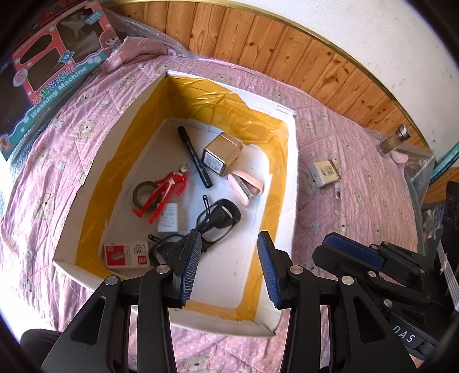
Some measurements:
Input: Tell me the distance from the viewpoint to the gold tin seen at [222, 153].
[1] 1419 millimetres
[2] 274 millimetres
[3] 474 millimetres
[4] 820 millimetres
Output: 2
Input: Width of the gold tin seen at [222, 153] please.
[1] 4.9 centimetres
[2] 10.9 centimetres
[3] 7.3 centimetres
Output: 1
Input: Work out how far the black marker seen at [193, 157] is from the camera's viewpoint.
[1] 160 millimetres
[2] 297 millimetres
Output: 2
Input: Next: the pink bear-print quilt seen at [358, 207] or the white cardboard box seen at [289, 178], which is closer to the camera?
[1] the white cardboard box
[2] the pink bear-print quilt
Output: 1
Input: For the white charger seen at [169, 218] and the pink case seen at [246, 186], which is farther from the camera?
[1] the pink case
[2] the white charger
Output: 1
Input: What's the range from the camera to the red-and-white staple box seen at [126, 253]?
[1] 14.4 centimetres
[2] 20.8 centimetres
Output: 2
